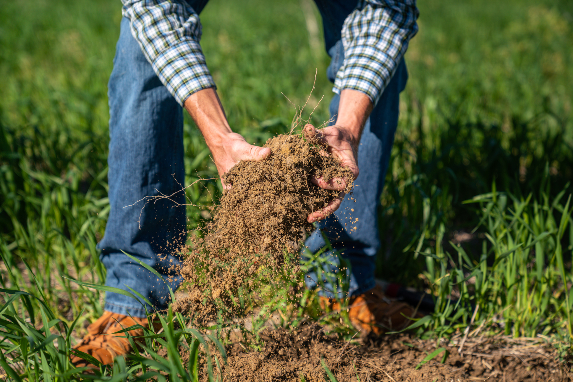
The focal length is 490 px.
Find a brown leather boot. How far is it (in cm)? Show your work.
Position in the image: (375, 312)
Endpoints: (320, 302), (420, 316)
Apparent size = √((420 − 320)² + (316 − 302)²) = 101 px
Actual size ≈ 18.7 cm
Depth = focal length × actual size / apparent size = 490 × 18.7 / 101 = 90.7 cm
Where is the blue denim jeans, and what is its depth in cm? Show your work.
Position in the image: (164, 174)
Endpoints: (109, 187), (389, 155)
Apparent size = √((389 − 109)² + (187 − 155)²) = 282 px
Actual size ≈ 48.1 cm
Depth = focal length × actual size / apparent size = 490 × 48.1 / 282 = 83.6 cm
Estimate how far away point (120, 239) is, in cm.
83.6
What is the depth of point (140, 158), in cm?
81.6
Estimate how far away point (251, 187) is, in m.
0.684
